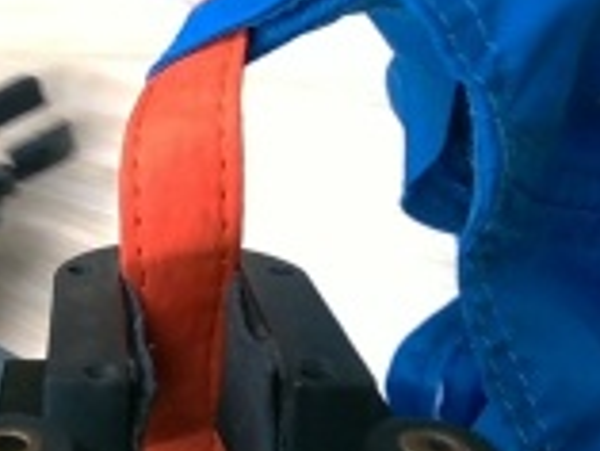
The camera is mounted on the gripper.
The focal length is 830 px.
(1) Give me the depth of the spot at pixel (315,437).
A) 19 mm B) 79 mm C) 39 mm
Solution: B
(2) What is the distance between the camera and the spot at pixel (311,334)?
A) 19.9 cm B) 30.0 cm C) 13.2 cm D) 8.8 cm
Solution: D
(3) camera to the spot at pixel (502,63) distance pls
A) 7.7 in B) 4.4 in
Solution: B
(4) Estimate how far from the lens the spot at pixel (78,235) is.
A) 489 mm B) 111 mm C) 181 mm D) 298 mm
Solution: A
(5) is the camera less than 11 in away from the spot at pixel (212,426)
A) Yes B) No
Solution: A
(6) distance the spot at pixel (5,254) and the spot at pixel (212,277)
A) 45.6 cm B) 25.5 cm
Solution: A
